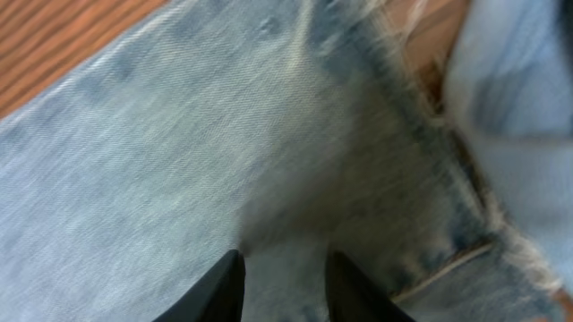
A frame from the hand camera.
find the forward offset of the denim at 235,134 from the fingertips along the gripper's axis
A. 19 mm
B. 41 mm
A
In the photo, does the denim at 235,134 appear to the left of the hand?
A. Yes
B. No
A
